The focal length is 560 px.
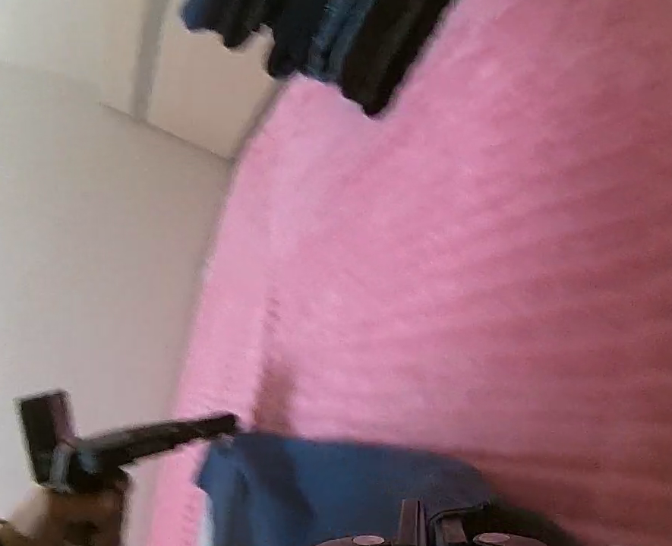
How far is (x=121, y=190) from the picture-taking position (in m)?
1.535

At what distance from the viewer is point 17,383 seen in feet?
4.473

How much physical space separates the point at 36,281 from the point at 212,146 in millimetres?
604

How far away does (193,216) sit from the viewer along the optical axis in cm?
161.0

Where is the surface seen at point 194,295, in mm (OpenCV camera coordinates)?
(-398, 52, 1566)

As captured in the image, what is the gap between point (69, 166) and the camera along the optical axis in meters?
1.488

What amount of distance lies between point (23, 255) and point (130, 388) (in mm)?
486

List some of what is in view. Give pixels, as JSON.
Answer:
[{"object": "blue garment", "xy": [326, 490]}, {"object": "pink blanket", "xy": [571, 268]}]

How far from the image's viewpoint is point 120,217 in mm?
1523

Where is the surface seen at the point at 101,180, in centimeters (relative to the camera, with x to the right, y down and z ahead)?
(-66.8, -28.4, 151.7)

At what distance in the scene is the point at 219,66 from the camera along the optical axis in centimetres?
113.0

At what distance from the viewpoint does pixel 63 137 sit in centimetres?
148.7

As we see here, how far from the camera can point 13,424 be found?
1342 mm
